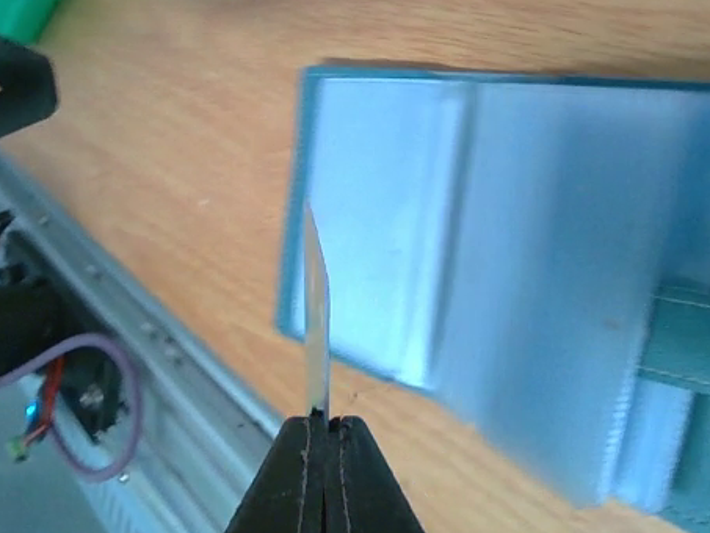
Q1. Which of the spot at pixel <530, 336> and the spot at pixel <380, 427> is at the greater distance from the camera? Answer in JSON.
A1. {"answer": "spot at pixel <380, 427>"}

Q2. The spot at pixel <530, 336> is how far from the spot at pixel <162, 14>, in m? Answer in JSON.
A2. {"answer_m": 0.25}

Q3. What's the as-the-crow-flies distance from the spot at pixel <351, 55> to the spot at pixel <441, 431>, in m? Answer in JSON.
A3. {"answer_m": 0.13}

